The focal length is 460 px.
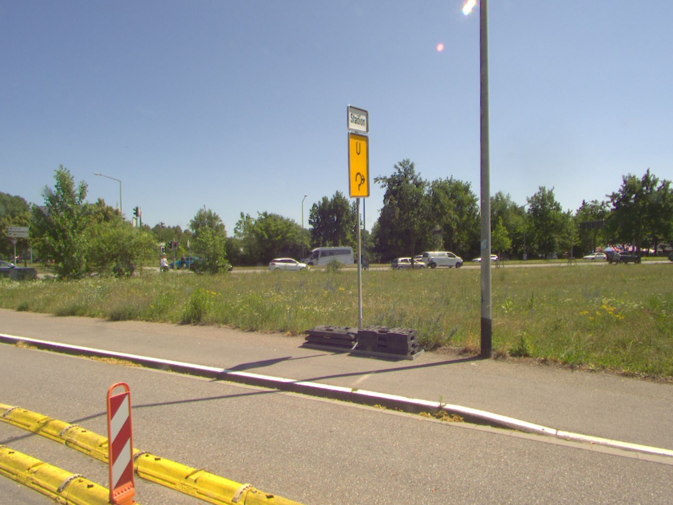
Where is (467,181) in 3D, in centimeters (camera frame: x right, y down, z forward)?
(2118, -1099, 7528)

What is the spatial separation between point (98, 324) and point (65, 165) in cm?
1754

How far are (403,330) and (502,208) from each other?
76.3 metres

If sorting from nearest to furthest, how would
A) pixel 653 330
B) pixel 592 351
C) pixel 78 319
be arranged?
pixel 592 351, pixel 653 330, pixel 78 319

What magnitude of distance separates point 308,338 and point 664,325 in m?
5.97

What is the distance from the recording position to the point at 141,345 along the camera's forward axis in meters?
7.72

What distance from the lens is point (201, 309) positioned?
32.5ft

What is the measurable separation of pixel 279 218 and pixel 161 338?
65.4 m

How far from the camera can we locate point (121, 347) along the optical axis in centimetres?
769

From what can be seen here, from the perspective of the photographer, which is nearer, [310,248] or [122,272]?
[122,272]

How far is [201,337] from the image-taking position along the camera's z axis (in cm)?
834

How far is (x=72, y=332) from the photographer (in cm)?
907

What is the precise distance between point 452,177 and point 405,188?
1263 inches

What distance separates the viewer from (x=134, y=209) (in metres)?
43.3

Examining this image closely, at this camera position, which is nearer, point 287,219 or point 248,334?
point 248,334

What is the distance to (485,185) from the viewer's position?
6425mm

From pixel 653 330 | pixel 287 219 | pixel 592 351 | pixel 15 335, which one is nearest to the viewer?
pixel 592 351

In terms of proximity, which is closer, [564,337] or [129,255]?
[564,337]

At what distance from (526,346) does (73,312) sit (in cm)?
1084

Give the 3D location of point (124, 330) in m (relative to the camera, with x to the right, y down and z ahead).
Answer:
(-4.25, 1.51, 9.16)

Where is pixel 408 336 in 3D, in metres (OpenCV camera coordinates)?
(1.00, 1.14, 6.44)

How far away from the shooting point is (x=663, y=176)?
52386 millimetres

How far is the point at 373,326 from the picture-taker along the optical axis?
743 centimetres
